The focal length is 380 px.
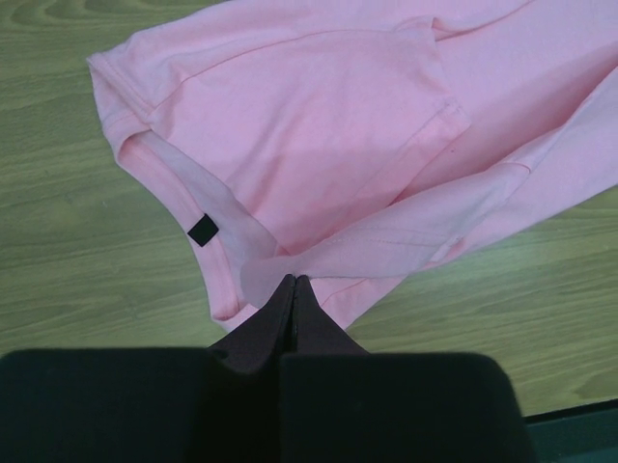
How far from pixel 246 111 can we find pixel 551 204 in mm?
248

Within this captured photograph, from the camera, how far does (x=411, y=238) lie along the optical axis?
0.238m

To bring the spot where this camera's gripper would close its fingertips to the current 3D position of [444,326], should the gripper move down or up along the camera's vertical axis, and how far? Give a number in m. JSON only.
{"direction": "down", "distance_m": 0.058}

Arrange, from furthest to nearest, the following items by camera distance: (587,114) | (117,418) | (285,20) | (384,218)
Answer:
1. (587,114)
2. (285,20)
3. (384,218)
4. (117,418)

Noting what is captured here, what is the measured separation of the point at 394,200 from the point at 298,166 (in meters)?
0.078

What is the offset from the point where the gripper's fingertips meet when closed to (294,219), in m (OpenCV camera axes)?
(-0.006, -0.032, 0.141)

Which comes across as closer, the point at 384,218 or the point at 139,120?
the point at 384,218

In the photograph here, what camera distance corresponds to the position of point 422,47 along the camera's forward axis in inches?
10.72

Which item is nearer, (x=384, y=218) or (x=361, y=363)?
(x=361, y=363)

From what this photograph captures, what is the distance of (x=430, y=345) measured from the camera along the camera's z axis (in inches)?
12.63

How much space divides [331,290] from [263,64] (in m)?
0.177

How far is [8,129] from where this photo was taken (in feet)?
0.897

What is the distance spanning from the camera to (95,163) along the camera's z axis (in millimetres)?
281

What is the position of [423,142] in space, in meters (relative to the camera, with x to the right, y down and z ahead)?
(0.085, -0.071, 0.286)

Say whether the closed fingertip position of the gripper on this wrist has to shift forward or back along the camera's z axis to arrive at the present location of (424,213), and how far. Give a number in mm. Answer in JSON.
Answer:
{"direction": "forward", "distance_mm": 85}

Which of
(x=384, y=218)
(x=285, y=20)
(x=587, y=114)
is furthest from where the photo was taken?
(x=587, y=114)

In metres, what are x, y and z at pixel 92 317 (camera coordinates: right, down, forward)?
(-0.176, 0.066, 0.301)

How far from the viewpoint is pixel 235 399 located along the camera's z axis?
1.85 inches

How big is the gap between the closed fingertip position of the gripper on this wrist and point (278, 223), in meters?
0.145

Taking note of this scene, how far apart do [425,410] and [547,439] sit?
0.415m

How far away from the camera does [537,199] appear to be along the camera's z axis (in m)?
0.295

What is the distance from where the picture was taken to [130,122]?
265 mm

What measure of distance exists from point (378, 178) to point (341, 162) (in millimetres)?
31

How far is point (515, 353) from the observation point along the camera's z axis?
0.327 m

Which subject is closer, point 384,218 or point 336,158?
point 384,218

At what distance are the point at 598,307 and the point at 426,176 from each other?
19.5 cm

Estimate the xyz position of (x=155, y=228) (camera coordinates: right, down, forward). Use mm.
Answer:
(-120, -6, 291)
